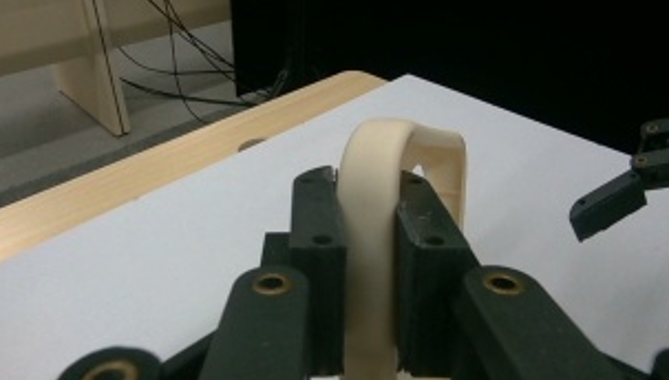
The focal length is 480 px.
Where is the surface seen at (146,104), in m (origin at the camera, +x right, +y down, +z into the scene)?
(-0.773, -0.351, 1.932)

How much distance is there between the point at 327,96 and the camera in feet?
2.06

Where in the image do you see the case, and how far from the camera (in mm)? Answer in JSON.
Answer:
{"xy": [369, 188], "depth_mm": 94}

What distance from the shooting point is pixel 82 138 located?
1723 millimetres

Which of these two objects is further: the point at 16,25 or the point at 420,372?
the point at 16,25

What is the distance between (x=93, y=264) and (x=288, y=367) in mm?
342

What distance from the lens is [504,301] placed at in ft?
0.23

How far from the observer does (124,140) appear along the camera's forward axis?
1716mm

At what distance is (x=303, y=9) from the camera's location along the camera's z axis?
1405mm

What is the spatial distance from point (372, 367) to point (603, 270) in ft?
1.11

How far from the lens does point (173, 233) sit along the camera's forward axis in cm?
38.1

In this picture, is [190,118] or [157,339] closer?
[157,339]

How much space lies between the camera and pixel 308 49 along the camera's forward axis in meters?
1.48

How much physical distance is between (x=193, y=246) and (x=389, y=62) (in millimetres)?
1078

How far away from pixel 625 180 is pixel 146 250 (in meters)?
0.32

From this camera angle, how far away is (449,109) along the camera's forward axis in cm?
56.4

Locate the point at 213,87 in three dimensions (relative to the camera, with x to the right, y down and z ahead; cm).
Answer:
(-52.6, -44.5, 204.0)
